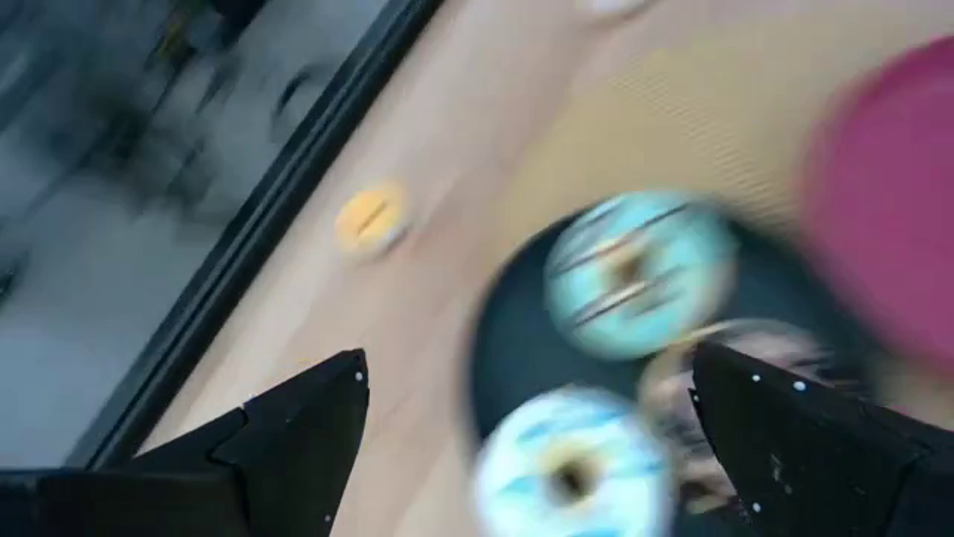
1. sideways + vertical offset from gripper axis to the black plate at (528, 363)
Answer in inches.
right 0.6 in / down 3.4 in
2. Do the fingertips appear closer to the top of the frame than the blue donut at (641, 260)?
no
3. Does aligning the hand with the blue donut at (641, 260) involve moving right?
yes
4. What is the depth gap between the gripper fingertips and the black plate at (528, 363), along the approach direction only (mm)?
144 mm
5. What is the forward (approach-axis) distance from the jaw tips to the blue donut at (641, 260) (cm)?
12.8 cm
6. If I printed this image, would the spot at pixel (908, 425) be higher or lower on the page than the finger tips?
lower
